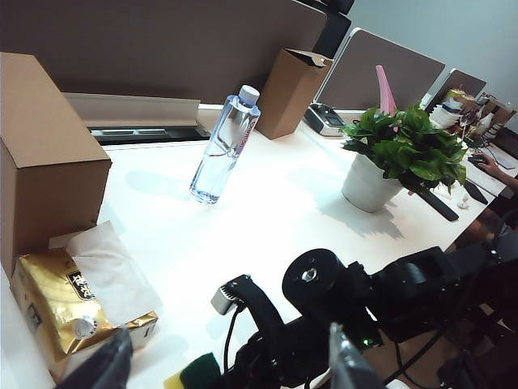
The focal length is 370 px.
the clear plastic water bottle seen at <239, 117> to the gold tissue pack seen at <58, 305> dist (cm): 38
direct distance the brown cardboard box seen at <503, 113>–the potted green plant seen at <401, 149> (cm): 229
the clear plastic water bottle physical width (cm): 6
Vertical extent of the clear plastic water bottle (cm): 23
